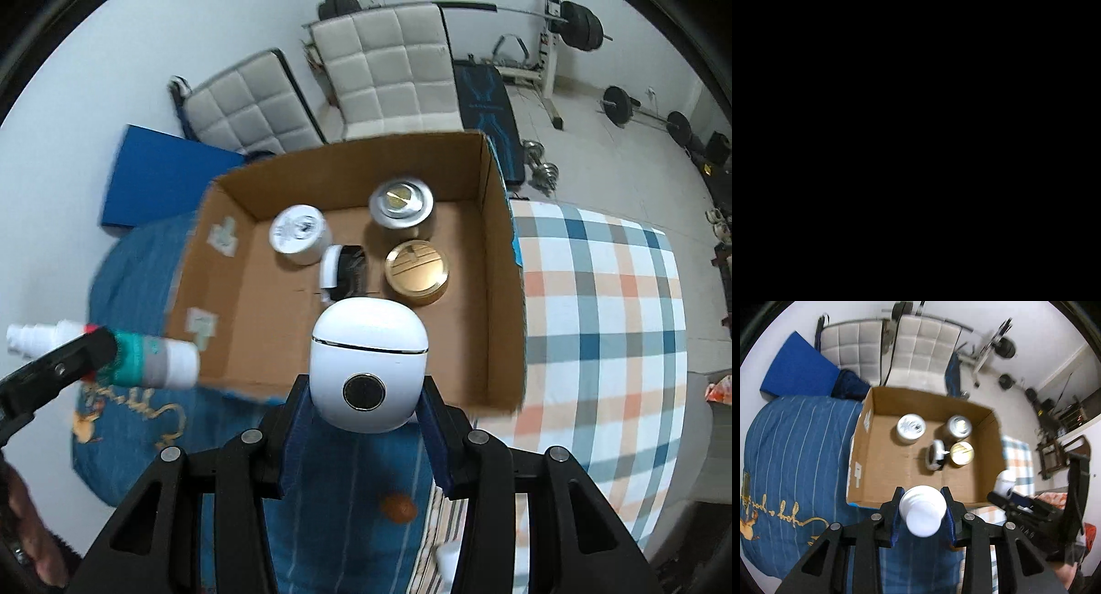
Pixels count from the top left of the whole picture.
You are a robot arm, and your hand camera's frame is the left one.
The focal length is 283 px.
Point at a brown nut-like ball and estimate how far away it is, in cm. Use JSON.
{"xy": [399, 508], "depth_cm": 22.1}
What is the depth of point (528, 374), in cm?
23.8
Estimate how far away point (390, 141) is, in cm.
25.6
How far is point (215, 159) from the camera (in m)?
0.69
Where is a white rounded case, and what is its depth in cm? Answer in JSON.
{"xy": [368, 365], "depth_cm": 9.7}
